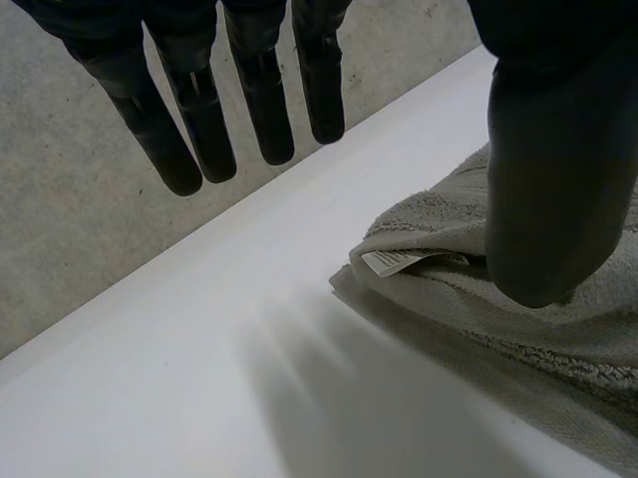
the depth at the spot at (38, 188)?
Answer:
That's 56.5 centimetres.
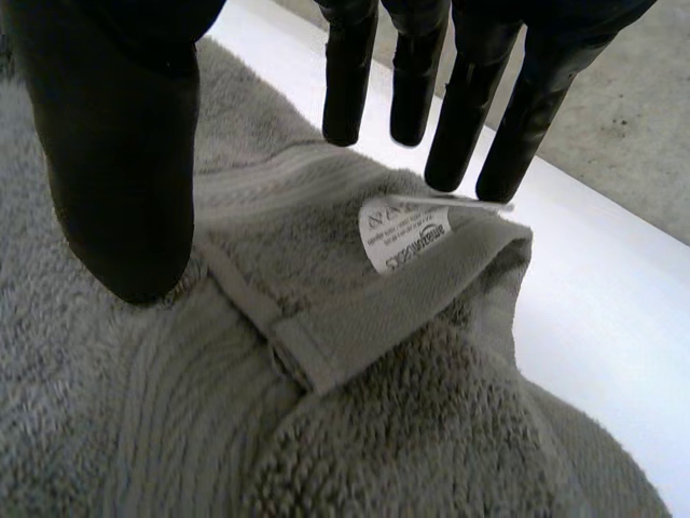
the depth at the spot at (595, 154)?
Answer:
That's 50.1 centimetres.
